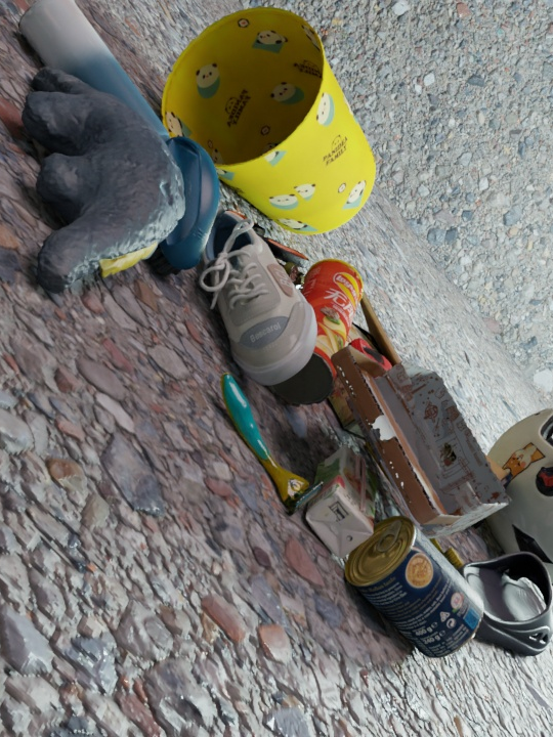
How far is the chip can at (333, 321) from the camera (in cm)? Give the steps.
Edges: (342, 260), (296, 405)
Actual size across the line of sight ≈ 16.5 cm
Size in pixels = sqrt((342 - 296)^2 + (405 - 260)^2) = 152 px
Focal length ≈ 940 px
Distance = focal length * actual size / size in pixels = 940 * 16.5 / 152 = 102.0 cm
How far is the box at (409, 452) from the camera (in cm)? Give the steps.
Edges: (348, 346), (453, 533)
Actual size across the line of sight ≈ 21.5 cm
Size in pixels = sqrt((453 - 348)^2 + (533 - 346)^2) = 214 px
Distance = focal length * actual size / size in pixels = 940 * 21.5 / 214 = 94.4 cm
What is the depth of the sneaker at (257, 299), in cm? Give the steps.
Edges: (210, 239), (301, 370)
Actual size across the line of sight ≈ 15.9 cm
Size in pixels = sqrt((301 - 210)^2 + (370 - 239)^2) = 160 px
Distance = focal length * actual size / size in pixels = 940 * 15.9 / 160 = 93.4 cm
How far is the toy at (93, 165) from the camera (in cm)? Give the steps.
Edges: (60, 70), (60, 292)
Actual size across the line of sight ≈ 19.0 cm
Size in pixels = 292 - 70 = 222 px
Distance = focal length * actual size / size in pixels = 940 * 19.0 / 222 = 80.5 cm
